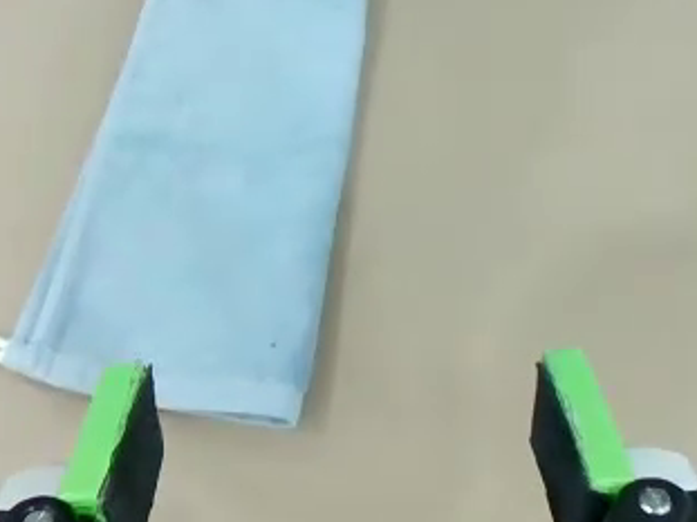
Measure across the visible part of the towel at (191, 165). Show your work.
Physical span ≈ 16.5 cm
Edges: (93, 149), (338, 191)
Span in the image = √((338 - 93)² + (191 - 149)²) = 249 px
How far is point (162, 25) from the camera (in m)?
0.585
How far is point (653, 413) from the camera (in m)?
0.416
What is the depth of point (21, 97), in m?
0.552
